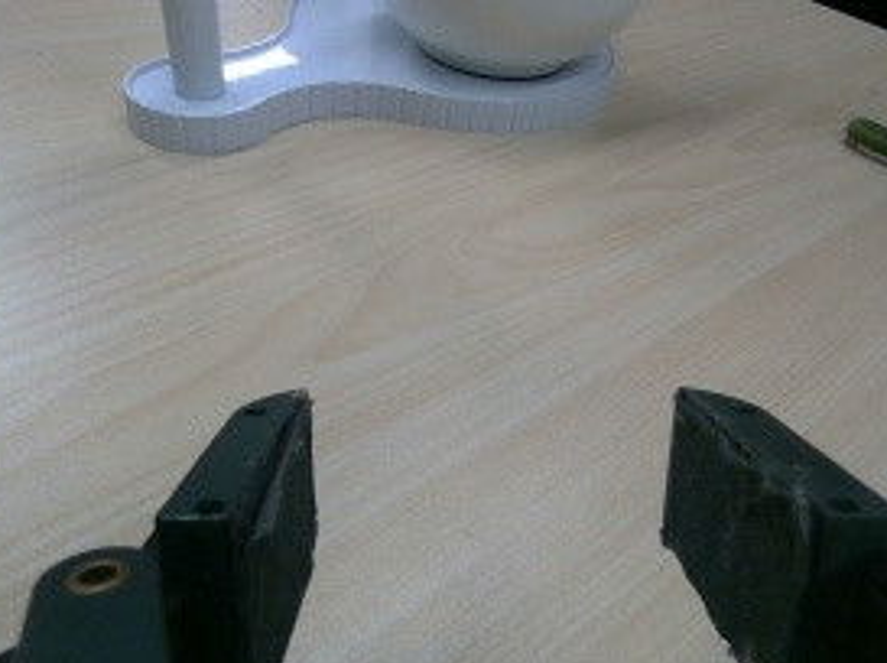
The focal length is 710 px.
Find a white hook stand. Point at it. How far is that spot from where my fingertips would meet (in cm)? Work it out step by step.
Where the fingertips would meet: at (494, 437), depth ~ 11.4 cm
White hook stand: at (342, 66), depth ~ 31.0 cm
Ahead = object depth - fingertip depth = 31.0 - 11.4 = 19.6 cm
Right of the fingertips ~ -5.0 cm
Down from the fingertips ~ -15.0 cm
Total distance = sqrt(ahead**2 + right**2 + down**2) = sqrt(19.6**2 + (-5.0)**2 + (-15.0)**2) = 25.2 cm
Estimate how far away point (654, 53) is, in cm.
40.9
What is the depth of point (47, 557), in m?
0.153
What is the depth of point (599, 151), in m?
0.317
